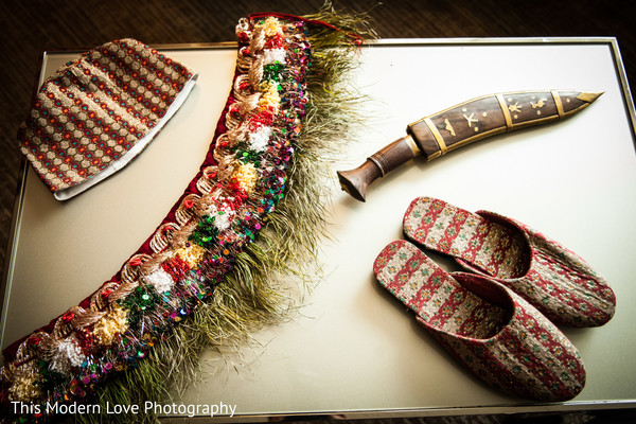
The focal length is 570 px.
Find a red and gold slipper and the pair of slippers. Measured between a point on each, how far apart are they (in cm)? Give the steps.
Red and gold slipper: at (514, 261), depth ≈ 64.6 cm
Pair of slippers: at (498, 297), depth ≈ 61.7 cm
Gap in the image plane ≈ 4.6 cm
Depth gap = 64.6 - 61.7 = 2.9 cm
Straight-line distance = √(gap in the image plane² + depth gap²) = √(4.6² + 2.9²) = 5.4 cm
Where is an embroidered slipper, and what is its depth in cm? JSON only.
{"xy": [483, 325], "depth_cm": 62.6}
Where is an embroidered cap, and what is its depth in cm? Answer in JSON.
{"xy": [101, 112], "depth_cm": 70.7}
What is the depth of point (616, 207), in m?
0.70
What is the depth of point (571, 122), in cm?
73.0
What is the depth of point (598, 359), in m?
0.63
